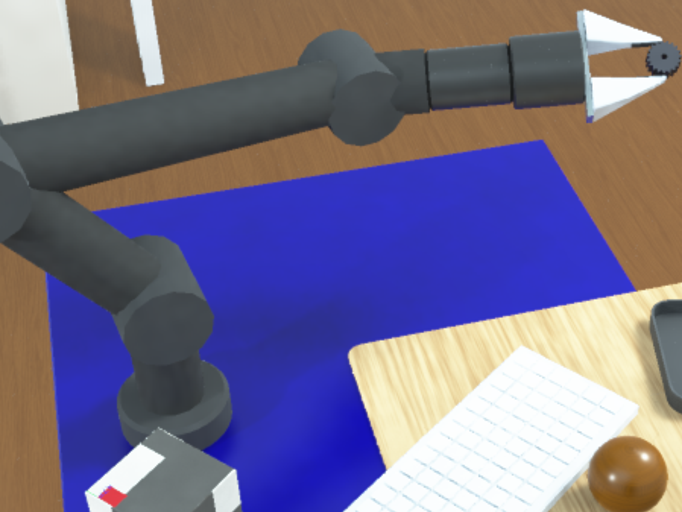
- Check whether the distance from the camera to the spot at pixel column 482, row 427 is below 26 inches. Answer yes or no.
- No
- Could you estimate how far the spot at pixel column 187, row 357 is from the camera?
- Roughly 42.8 inches
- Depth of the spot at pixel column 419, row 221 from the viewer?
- Roughly 55.1 inches
